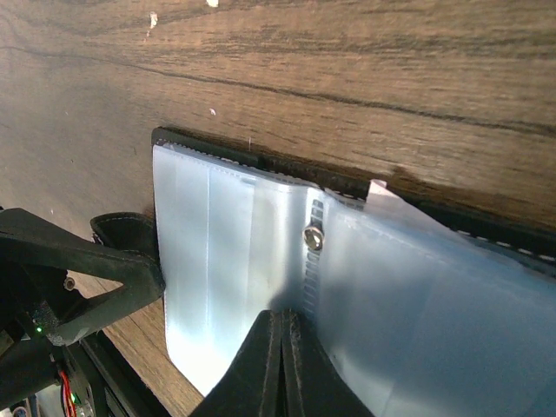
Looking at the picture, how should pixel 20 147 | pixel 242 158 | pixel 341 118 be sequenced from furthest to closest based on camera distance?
pixel 20 147 → pixel 242 158 → pixel 341 118

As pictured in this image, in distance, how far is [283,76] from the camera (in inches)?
3.26

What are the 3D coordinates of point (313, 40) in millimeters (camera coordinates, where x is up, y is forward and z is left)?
(37, 75, -8)

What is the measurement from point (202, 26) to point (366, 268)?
8.2 centimetres

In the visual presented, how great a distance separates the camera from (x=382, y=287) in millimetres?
65

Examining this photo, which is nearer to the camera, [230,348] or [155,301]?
[230,348]

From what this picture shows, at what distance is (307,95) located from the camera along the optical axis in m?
0.079

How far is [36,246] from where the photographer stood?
0.429 ft

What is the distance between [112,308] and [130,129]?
76mm

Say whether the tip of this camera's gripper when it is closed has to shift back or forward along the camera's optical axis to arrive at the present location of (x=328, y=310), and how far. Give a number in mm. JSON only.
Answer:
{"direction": "back", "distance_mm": 18}

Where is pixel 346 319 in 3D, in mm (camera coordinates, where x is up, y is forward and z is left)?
(-24, 74, -15)

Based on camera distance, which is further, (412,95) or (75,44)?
(75,44)

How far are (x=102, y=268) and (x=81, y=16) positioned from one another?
114mm

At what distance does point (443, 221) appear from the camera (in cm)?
6.4

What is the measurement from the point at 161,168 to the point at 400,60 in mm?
82

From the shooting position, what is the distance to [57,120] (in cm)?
20.6

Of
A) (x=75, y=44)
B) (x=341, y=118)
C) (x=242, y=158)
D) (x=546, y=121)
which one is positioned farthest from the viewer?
(x=75, y=44)

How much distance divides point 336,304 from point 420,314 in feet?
0.065

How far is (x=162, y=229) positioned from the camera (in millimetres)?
124

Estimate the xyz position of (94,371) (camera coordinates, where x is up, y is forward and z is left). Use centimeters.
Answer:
(-13.2, 27.2, 14.7)

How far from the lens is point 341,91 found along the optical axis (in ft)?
0.240

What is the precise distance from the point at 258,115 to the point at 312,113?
0.71 inches

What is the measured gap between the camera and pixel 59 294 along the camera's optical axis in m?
0.154

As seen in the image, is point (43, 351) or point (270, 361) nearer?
point (270, 361)

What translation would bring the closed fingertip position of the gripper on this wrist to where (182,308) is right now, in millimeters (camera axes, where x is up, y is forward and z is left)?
(-3, 32, 37)

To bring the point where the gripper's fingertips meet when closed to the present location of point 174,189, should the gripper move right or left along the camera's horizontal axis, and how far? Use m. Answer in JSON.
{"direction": "left", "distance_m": 0.035}

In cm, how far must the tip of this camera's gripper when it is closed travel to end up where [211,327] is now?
3.2
